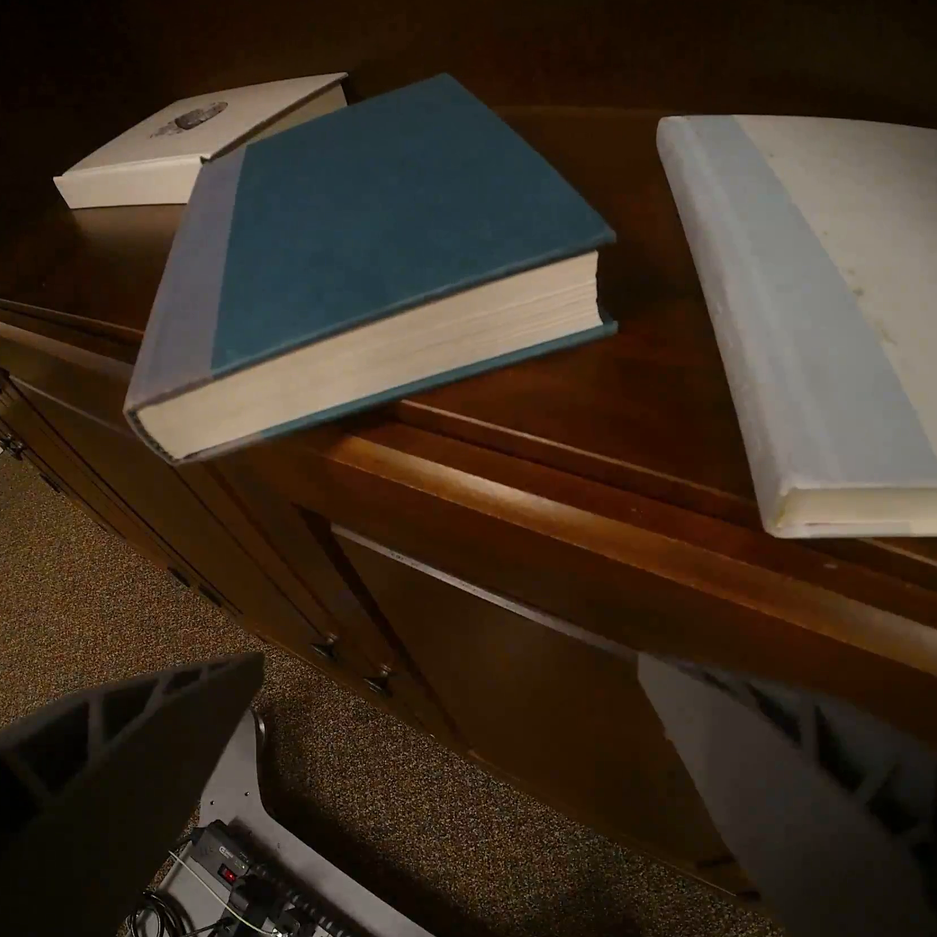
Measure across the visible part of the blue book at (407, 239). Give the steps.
Physical size: about 15.9 cm
Opposite edges: (149, 319), (573, 189)
Size in the image = sqrt((573 - 149)^2 + (319 - 189)^2) = 443 px
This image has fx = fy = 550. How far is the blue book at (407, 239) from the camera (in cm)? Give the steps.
Depth = focal length * physical size / size in the image = 550 * 15.9 / 443 = 19.7 cm
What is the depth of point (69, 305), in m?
0.30
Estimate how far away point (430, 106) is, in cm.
26.9
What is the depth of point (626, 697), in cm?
23.7
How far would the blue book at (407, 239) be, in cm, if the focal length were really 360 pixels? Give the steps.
Depth = focal length * physical size / size in the image = 360 * 15.9 / 443 = 12.9 cm
